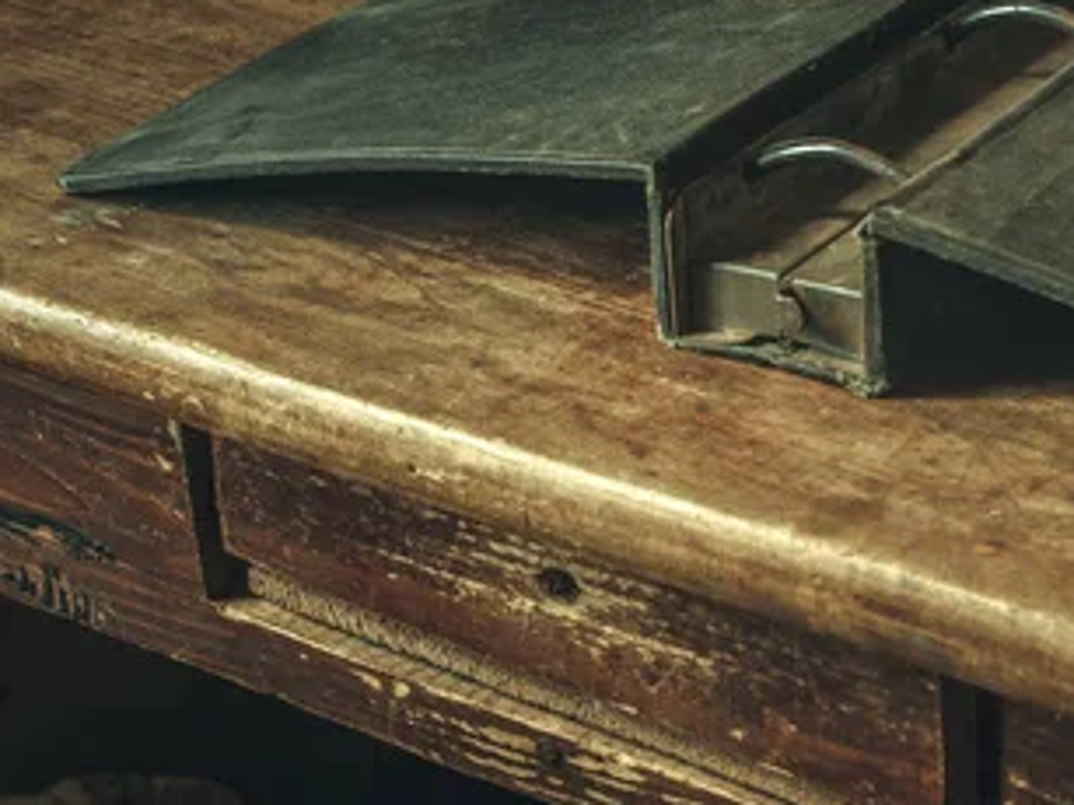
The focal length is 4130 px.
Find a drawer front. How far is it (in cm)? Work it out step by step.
Location: (610, 645)
Edge pixels: (218, 484), (939, 778)
Size in the image = sqrt((939 - 218)^2 + (778 - 484)^2) = 779 px
Physical size: about 23.1 cm
Distance = focal length * physical size / size in the image = 4130 * 23.1 / 779 = 122.5 cm
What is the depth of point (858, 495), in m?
1.16
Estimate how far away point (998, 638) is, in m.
1.11
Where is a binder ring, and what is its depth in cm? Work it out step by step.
Location: (823, 155)
Edge pixels: (750, 159), (904, 169)
Size in the image = sqrt((904 - 750)^2 + (169 - 159)^2) = 154 px
Physical size: about 4.6 cm
Distance = focal length * physical size / size in the image = 4130 * 4.6 / 154 = 123.4 cm
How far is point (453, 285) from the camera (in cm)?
126.4
